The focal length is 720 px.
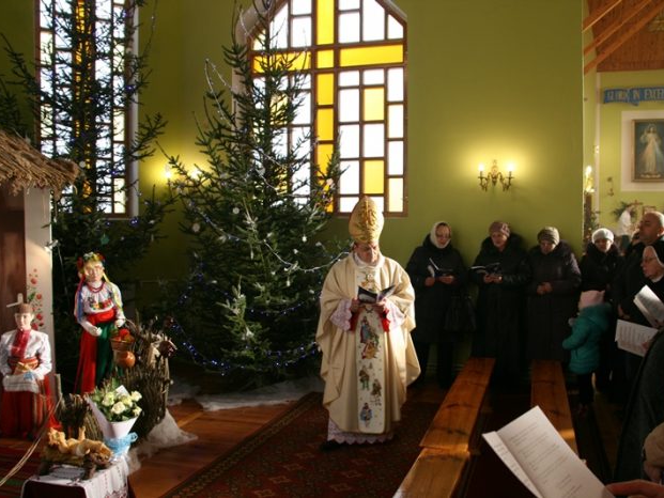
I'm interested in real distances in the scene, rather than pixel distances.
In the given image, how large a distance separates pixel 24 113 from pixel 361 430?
6208 millimetres

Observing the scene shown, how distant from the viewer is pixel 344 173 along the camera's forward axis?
963cm

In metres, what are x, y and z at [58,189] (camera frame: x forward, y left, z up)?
(6.91, 2.64, 0.57)

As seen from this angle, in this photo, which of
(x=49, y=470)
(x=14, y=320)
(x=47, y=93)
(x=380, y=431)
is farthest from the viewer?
(x=47, y=93)

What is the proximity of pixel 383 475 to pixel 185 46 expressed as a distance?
6.81m

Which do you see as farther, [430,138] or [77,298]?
[430,138]

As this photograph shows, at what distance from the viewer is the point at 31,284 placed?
7052 mm

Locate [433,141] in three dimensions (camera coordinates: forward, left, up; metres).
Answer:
(9.06, -1.28, 1.36)

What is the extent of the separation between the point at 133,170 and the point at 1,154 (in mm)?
3370

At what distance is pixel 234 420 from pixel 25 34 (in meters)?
5.90

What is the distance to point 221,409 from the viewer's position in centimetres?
755

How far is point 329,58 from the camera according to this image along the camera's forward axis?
977 cm

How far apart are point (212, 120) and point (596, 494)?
845cm

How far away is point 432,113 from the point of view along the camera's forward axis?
9.04m

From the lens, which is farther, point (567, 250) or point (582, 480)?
point (567, 250)

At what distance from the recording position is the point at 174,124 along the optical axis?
32.8 ft

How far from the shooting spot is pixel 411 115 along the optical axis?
9.14m

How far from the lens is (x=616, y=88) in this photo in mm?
20562

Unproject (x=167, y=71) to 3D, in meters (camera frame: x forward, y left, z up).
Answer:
(9.93, 2.28, 2.47)

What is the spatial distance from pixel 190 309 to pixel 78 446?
15.0 ft

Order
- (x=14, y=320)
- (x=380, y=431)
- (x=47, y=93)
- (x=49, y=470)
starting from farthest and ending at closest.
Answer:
(x=47, y=93), (x=14, y=320), (x=380, y=431), (x=49, y=470)

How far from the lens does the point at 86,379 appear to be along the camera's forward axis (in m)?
6.57
